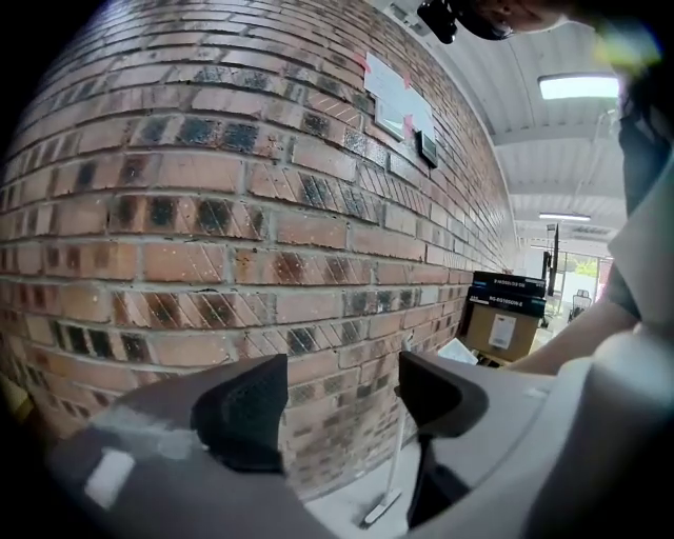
- farther from camera: the spot at (399, 319) or the spot at (333, 281)?
- the spot at (399, 319)
- How far off is the spot at (203, 196) from whoever took this picture? Report lengths in millimeters.
- about 148 millimeters
- Report the depth value at the spot at (305, 338). Report lengths in millimeters.
- about 249 millimeters
- Calculate the distance from the spot at (282, 147) to the spot at (305, 338). Report lengths in millimeters.
- about 295 millimeters
- Estimate the distance between the camera and the spot at (219, 286). Report lengths in millimeters.
- about 174 millimeters
- Which is nearest the camera out of the spot at (486, 215) and the spot at (282, 147)?
- the spot at (282, 147)
